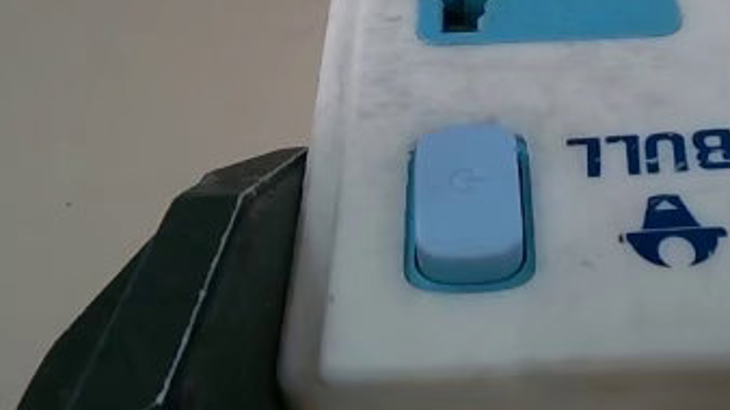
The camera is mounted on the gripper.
Does a 0.96 inches opening suffice to grasp the blue switch at (469,169) across its width? (Y/N)
Answer:
Y.
From the camera, how far is the power strip at (575,272)? A rough figure will do.
Answer:
~3 inches.
